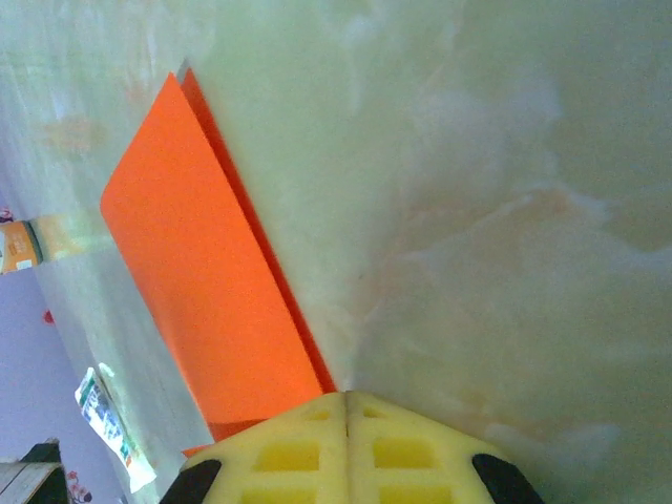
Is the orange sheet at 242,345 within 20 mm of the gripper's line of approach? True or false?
false
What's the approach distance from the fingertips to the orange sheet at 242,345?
roughly 1.3 in
